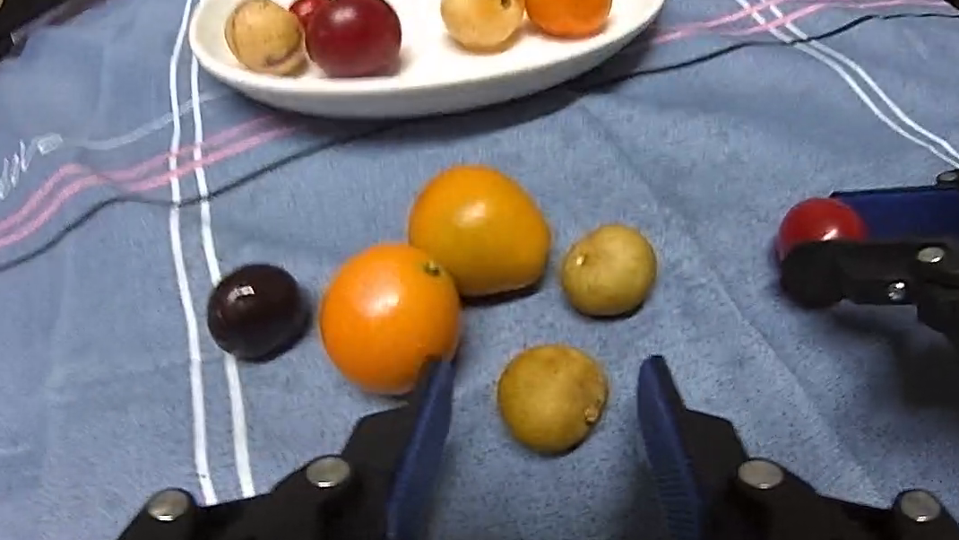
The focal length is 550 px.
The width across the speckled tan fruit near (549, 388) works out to 26 millimetres.
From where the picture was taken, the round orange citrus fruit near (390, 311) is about 125 millimetres away.
